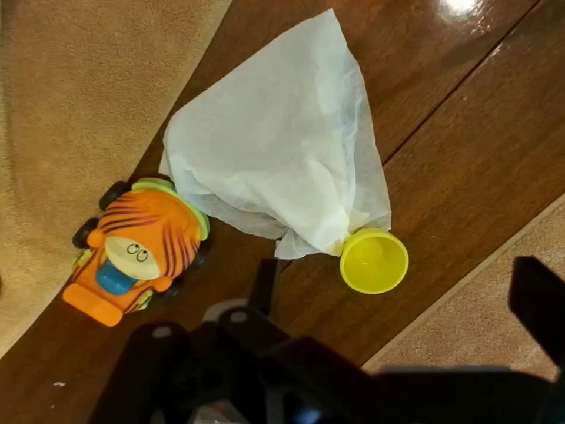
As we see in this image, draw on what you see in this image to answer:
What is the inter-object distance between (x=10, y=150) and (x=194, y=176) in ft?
0.499

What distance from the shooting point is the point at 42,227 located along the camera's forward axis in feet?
1.331

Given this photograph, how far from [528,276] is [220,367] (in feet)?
0.342

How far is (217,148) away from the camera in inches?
14.62

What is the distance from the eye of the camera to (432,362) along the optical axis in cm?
44.1

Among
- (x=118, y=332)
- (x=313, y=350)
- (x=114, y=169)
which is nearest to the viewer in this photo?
(x=313, y=350)

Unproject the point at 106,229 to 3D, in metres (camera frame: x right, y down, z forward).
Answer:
(-0.139, 0.014, 0.355)

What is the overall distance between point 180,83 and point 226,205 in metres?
0.109

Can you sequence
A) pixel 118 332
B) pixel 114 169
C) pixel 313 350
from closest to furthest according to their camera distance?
pixel 313 350, pixel 114 169, pixel 118 332

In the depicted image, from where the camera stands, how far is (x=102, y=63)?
1.180 feet

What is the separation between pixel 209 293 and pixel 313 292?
10.2 cm

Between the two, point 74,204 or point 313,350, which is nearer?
point 313,350

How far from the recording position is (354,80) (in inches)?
13.46

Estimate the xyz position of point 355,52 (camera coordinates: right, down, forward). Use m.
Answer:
(0.060, -0.130, 0.350)

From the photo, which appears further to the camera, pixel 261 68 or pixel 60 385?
pixel 60 385

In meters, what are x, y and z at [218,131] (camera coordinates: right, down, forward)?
(-0.053, -0.068, 0.370)

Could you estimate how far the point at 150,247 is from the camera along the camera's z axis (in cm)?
35.0

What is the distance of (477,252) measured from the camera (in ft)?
1.322

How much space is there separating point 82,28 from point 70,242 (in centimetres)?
18.6

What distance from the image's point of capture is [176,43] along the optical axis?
13.85 inches

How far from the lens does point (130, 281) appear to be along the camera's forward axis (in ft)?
1.209

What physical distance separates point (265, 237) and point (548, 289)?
0.292 metres

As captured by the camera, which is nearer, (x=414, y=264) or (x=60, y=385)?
(x=414, y=264)
